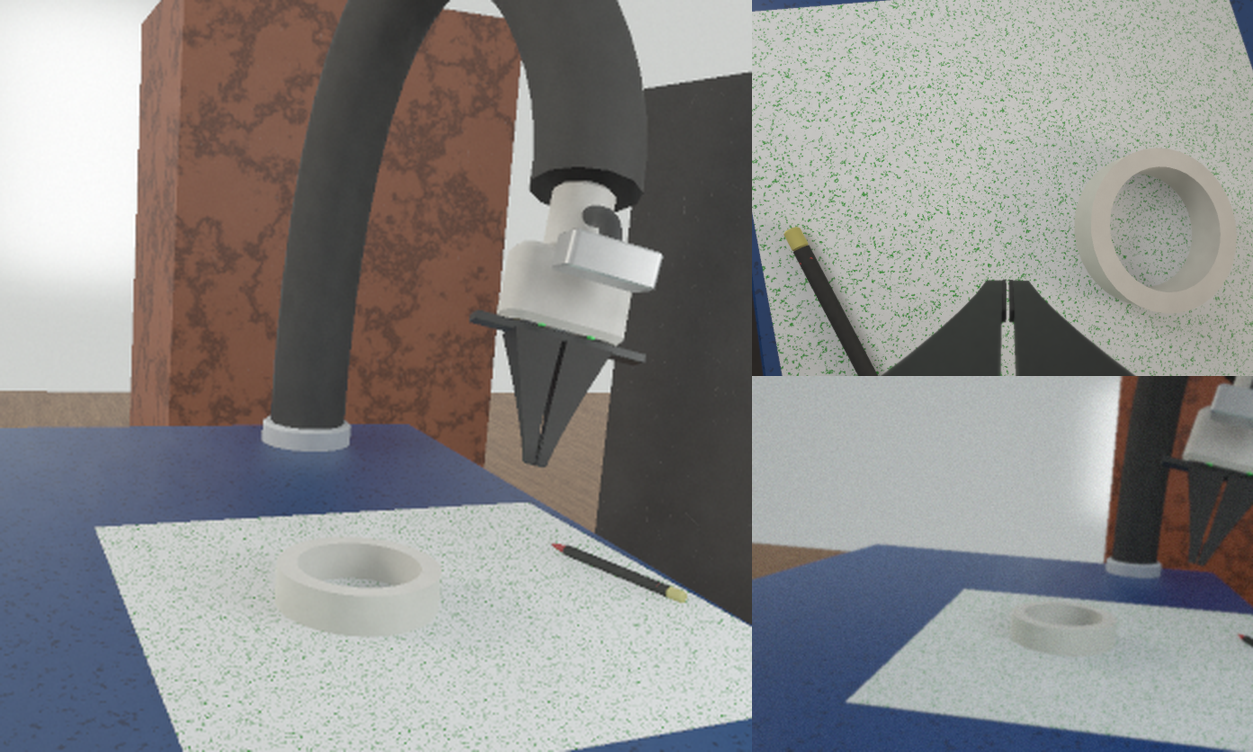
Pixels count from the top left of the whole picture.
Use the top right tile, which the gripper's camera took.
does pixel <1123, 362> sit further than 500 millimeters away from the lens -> No.
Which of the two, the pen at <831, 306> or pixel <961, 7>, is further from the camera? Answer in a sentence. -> Between the pen at <831, 306> and pixel <961, 7>, the more distant from the lens is pixel <961, 7>.
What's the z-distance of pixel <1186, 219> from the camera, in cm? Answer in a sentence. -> Pixel <1186, 219> is at a depth of 22.9 centimeters.
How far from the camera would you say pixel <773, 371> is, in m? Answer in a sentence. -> The camera sees pixel <773, 371> at a depth of 0.170 meters.
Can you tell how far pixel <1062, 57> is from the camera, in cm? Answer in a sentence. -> Pixel <1062, 57> lies at roughly 23.0 centimeters from the camera.
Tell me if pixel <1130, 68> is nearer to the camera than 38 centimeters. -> Yes.
